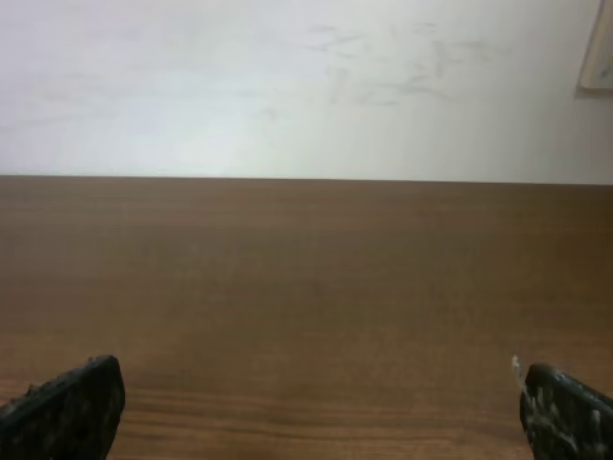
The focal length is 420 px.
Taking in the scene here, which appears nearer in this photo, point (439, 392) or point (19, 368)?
point (439, 392)

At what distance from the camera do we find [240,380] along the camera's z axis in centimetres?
30.6

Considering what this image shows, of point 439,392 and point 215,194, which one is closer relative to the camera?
point 439,392

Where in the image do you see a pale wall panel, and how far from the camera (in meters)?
(266, 90), 0.571 meters

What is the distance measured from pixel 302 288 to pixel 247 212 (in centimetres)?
17.2

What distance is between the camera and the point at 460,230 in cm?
49.0

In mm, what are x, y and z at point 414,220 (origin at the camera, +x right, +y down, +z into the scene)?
(136, -12, 514)

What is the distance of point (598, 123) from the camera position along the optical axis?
1.835ft

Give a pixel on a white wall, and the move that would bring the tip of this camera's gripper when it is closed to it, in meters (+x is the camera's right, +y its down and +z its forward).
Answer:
(240,77), offset (-0.093, -0.242, 0.470)

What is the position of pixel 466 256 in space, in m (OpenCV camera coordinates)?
(0.175, 0.028, 0.442)

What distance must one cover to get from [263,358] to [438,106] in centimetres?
42.3

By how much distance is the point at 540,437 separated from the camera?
0.086m

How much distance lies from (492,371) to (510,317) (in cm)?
7.2

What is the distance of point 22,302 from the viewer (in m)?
0.391

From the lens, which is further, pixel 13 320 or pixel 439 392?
pixel 13 320

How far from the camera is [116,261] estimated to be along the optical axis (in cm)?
44.7

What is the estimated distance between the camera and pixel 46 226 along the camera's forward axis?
0.514 metres

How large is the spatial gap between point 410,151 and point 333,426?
1.413 feet

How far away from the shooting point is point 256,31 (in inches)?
21.09
